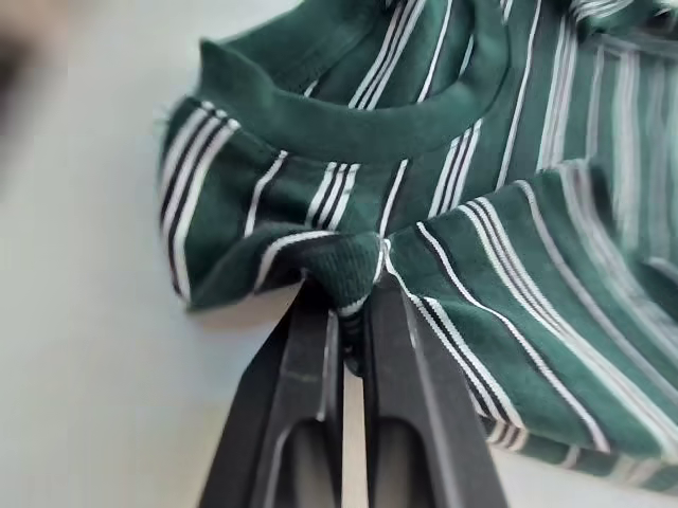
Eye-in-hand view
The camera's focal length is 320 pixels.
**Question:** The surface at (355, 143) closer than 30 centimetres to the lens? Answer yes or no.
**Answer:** yes

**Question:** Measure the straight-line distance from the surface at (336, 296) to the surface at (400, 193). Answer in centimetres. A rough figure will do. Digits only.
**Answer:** 7

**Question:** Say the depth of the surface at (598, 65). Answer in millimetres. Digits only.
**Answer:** 178

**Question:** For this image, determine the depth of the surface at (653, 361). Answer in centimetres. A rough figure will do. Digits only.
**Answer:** 14

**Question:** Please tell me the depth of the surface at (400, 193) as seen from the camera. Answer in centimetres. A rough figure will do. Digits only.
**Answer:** 13

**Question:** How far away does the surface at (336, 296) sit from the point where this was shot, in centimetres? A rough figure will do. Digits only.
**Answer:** 7

